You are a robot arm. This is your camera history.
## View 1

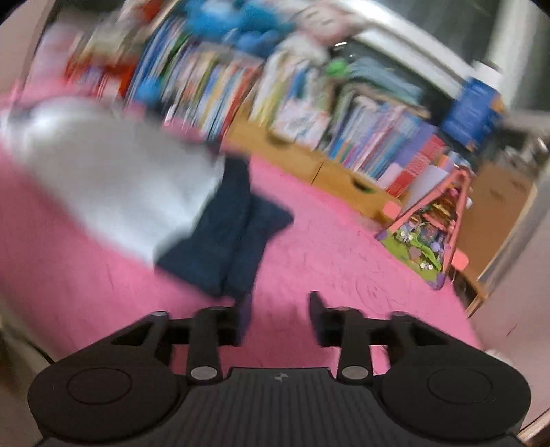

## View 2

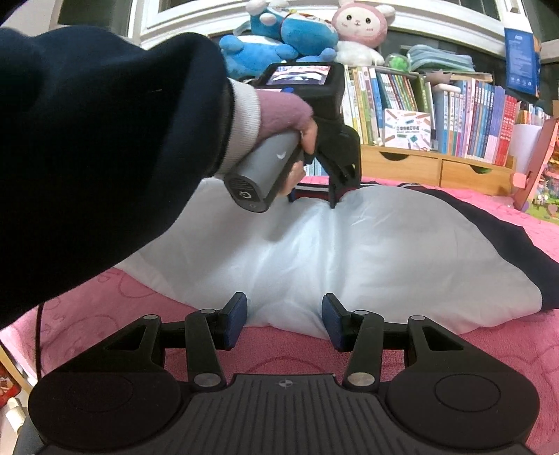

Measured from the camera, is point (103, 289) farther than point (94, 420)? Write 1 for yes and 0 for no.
1
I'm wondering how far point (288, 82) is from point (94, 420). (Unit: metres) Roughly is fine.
About 0.27 meters
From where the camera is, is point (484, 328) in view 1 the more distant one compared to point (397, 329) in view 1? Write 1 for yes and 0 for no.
1
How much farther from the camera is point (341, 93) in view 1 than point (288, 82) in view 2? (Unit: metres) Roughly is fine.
0.37 meters
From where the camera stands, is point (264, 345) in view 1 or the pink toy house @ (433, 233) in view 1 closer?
Point (264, 345) in view 1
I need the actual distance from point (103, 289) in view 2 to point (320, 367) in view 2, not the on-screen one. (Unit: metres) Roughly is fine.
About 0.19 meters
